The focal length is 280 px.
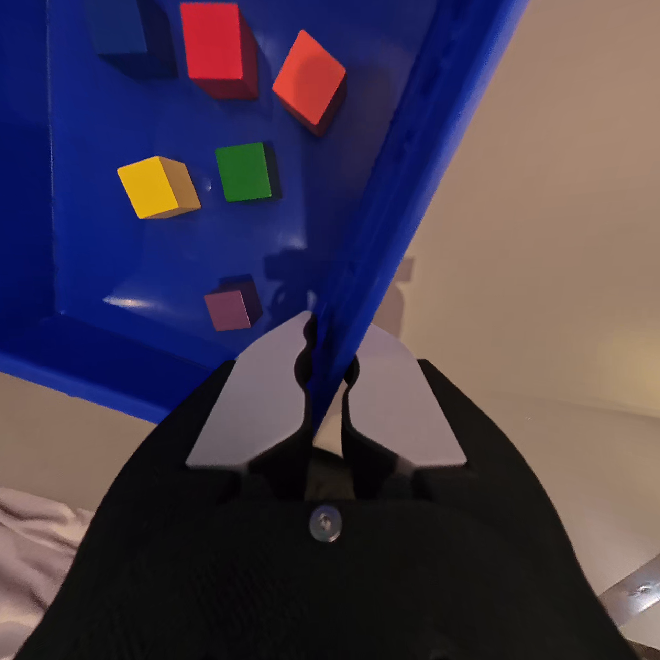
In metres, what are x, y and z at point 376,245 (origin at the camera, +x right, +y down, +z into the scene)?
(0.016, -0.030, 0.098)

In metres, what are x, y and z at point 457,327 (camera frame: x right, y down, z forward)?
(0.089, -0.002, 0.194)

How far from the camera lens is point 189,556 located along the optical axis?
0.05 metres

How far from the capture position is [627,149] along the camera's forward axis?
0.15 meters

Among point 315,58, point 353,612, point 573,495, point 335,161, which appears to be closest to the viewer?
point 353,612

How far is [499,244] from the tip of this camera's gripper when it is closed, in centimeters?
11.9

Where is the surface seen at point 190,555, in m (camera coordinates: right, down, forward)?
(-0.023, 0.038, 0.046)

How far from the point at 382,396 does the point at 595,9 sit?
0.675 feet

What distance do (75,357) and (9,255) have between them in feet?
0.23

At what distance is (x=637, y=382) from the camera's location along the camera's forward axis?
201 millimetres

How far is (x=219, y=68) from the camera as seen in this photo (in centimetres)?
12.5

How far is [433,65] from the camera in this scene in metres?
0.10

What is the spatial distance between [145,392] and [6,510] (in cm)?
37.0

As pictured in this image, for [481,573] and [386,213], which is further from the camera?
[386,213]

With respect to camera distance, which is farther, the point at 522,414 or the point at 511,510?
the point at 522,414

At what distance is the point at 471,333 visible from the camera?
0.641 ft

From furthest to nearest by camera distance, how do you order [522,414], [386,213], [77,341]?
[522,414] > [77,341] > [386,213]

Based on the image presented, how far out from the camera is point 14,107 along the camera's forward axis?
0.489 ft

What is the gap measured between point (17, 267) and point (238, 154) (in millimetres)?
161

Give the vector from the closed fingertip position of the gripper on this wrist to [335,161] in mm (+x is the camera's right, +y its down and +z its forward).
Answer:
(4, -89, 11)

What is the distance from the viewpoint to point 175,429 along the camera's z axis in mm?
72

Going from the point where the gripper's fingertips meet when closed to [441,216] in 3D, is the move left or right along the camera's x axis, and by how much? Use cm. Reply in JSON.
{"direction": "right", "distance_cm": 6.9}

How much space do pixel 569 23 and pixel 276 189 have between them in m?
0.16

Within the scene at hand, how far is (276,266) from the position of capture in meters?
0.18

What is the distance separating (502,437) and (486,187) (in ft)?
0.49

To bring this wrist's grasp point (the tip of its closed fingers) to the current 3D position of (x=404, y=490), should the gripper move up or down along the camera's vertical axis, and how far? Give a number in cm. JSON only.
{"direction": "down", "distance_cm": 4.0}

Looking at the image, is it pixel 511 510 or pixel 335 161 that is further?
pixel 335 161
